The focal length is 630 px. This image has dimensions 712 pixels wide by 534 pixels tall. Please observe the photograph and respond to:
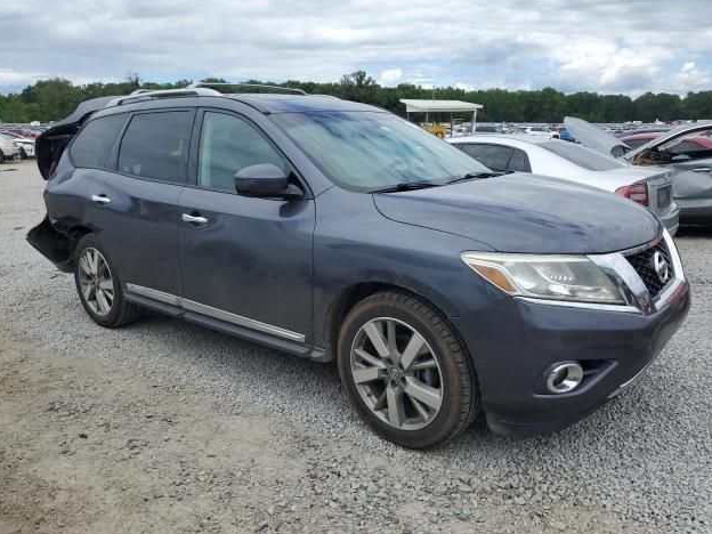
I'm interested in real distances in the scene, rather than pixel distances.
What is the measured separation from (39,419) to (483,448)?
2480 mm

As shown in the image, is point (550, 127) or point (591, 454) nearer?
point (591, 454)

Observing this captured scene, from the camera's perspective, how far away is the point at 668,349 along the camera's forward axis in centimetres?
436

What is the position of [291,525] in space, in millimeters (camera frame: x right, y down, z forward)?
(-268, 1075, 2617)

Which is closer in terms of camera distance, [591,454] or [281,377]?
[591,454]

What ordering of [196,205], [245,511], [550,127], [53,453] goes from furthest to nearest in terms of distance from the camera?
[550,127]
[196,205]
[53,453]
[245,511]

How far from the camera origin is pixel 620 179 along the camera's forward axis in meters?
6.21

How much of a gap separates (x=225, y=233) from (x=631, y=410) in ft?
8.24

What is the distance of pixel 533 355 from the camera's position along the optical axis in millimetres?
2654

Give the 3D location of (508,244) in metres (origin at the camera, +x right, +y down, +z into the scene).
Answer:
(0.67, -0.10, 2.75)

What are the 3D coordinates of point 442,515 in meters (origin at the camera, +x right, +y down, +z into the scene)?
(0.37, 1.05, 2.67)

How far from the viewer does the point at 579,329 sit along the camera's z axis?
2622 millimetres

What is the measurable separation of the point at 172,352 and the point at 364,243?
218cm

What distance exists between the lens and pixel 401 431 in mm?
3122

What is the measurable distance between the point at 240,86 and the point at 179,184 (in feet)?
3.46

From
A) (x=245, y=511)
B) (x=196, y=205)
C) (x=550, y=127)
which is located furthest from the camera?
(x=550, y=127)

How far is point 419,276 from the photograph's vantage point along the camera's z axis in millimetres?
2858

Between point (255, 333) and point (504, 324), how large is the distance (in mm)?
1624

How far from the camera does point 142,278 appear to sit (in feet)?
14.5

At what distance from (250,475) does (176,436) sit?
599 mm

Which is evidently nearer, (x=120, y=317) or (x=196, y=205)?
(x=196, y=205)

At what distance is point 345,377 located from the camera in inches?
131

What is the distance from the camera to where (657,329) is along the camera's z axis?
9.24 feet
